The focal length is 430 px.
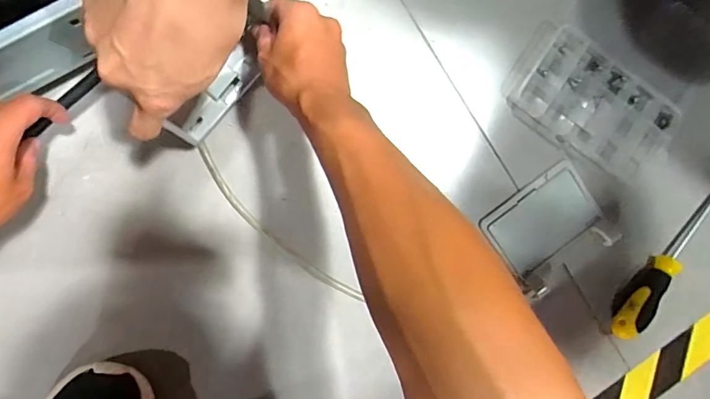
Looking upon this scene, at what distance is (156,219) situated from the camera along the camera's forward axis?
421 millimetres

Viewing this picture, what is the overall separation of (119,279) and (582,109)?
501 millimetres

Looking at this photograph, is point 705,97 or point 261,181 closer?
point 261,181

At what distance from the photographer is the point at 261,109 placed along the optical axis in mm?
424

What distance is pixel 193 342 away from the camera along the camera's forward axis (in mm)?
432

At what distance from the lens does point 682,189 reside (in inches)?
19.27

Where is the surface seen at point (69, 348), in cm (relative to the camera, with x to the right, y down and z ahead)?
(-27.9, 14.6, 42.0)

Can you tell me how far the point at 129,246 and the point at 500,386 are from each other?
1.252ft

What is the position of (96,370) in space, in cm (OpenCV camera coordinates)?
(-23.8, 15.8, 39.5)

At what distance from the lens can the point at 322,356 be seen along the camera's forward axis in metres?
0.441

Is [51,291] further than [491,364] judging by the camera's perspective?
Yes

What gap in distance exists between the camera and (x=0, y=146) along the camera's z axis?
304mm

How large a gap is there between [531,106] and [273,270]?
0.321 m

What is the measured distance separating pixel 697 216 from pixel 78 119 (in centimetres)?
65.1

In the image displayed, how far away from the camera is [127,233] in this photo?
0.417m

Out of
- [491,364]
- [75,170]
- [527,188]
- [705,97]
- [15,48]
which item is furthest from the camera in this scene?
[705,97]

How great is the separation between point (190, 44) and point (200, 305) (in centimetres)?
28.7

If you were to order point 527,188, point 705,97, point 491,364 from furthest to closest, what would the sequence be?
1. point 705,97
2. point 527,188
3. point 491,364

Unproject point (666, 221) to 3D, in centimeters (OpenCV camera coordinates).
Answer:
(35.3, 2.5, 48.6)

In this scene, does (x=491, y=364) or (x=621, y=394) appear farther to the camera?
(x=621, y=394)

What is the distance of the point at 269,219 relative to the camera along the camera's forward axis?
0.432 metres

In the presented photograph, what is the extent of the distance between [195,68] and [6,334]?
35.8 centimetres

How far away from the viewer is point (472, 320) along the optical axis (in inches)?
6.28
